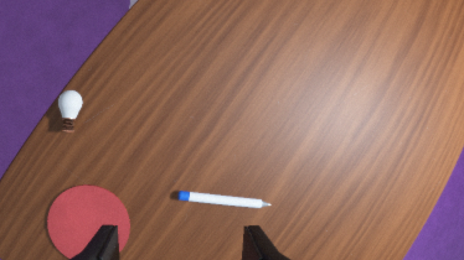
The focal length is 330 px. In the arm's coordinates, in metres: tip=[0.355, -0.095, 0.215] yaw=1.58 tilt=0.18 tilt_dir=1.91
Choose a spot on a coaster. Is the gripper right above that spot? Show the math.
Coaster: pixel (84, 218)
Going straight down, the gripper lands at: (148, 172)
Gap right in the image ~ -0.071 m
Gap up in the image ~ -0.049 m
Image right, in the arm's axes = (cos(yaw), sin(yaw)) = (cos(1.58), sin(1.58)) = (-0.009, 1.000)
Image up, in the arm's axes = (-sin(yaw), cos(yaw)) = (-1.000, -0.009)
Move = gap right * image right + gap up * image up = -0.071 * (-0.009, 1.000) + (-0.049) * (-1.000, -0.009) = (0.050, -0.071) m
New position = tip + move = (0.355, -0.095) + (0.050, -0.071) = (0.405, -0.166) m
Distance to move = sqrt(0.050**2 + (-0.071)**2) = 0.087 m
Lined up (within 0.02 m)? 0.087 >= 0.02, so no
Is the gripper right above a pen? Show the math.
Pen: pixel (221, 199)
Going straight down, the gripper lands at: (148, 172)
Gap right in the image ~ 0.080 m
Gap up in the image ~ -0.031 m
Image right, in the arm's axes = (cos(yaw), sin(yaw)) = (cos(1.58), sin(1.58)) = (-0.009, 1.000)
Image up, in the arm's axes = (-sin(yaw), cos(yaw)) = (-1.000, -0.009)
Move = gap right * image right + gap up * image up = 0.080 * (-0.009, 1.000) + (-0.031) * (-1.000, -0.009) = (0.030, 0.080) m
New position = tip + move = (0.355, -0.095) + (0.030, 0.080) = (0.385, -0.015) m
Distance to move = sqrt(0.030**2 + 0.080**2) = 0.085 m
Lined up (within 0.02 m)? 0.085 >= 0.02, so no
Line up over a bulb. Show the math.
Bulb: pixel (70, 108)
Going straight down, the gripper lands at: (148, 172)
Gap right in the image ~ -0.080 m
Gap up in the image ~ 0.070 m
Image right, in the arm's axes = (cos(yaw), sin(yaw)) = (cos(1.58), sin(1.58)) = (-0.009, 1.000)
Image up, in the arm's axes = (-sin(yaw), cos(yaw)) = (-1.000, -0.009)
Move = gap right * image right + gap up * image up = -0.080 * (-0.009, 1.000) + 0.070 * (-1.000, -0.009) = (-0.069, -0.081) m
New position = tip + move = (0.355, -0.095) + (-0.069, -0.081) = (0.286, -0.176) m
Distance to move = sqrt((-0.069)**2 + (-0.081)**2) = 0.106 m
Lined up before moving (within 0.02 m)? 0.106 >= 0.02, so no
